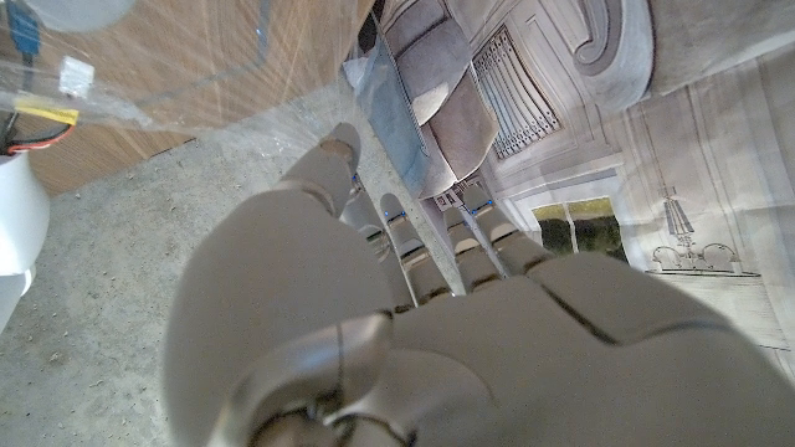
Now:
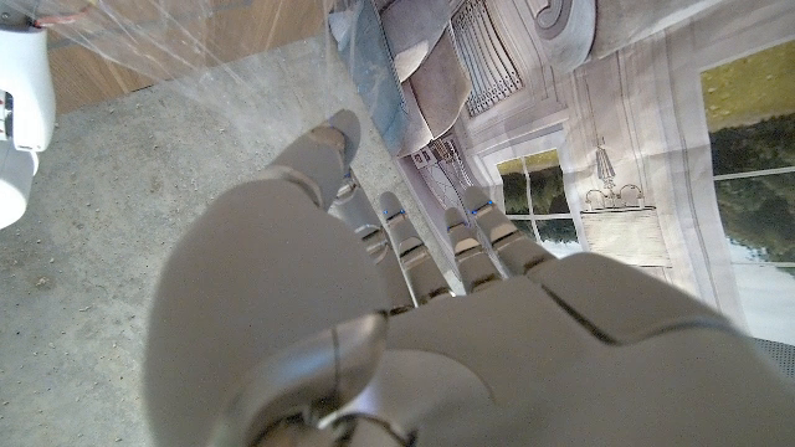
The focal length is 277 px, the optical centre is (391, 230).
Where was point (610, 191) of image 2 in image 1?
[688, 250]
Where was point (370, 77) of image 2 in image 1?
[387, 121]
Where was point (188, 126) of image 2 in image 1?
[205, 184]
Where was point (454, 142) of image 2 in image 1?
[481, 185]
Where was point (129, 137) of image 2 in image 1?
[147, 201]
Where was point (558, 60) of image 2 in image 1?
[605, 97]
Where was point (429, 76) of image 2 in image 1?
[450, 118]
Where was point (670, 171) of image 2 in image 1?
[780, 232]
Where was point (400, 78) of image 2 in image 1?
[419, 122]
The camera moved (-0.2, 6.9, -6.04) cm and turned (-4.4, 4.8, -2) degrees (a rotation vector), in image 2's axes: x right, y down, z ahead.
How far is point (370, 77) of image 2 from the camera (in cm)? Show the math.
In image 1: (387, 121)
Lens distortion: small, but non-square pixels can throw off triangulation
Depth ≈ 81.9 cm
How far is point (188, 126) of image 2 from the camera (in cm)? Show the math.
In image 1: (205, 184)
Lens distortion: small, but non-square pixels can throw off triangulation
Depth ≈ 69.2 cm
